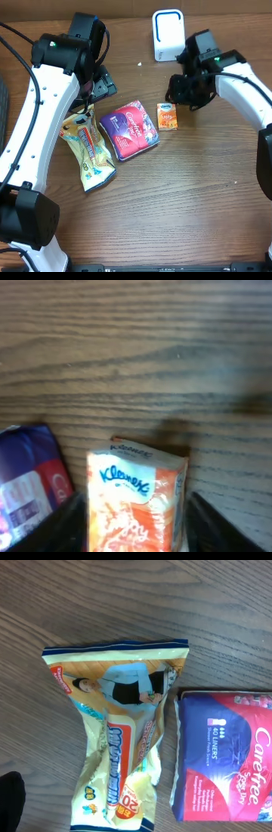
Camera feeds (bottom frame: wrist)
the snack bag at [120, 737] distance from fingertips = 4.6 inches
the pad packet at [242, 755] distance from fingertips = 6.3 inches
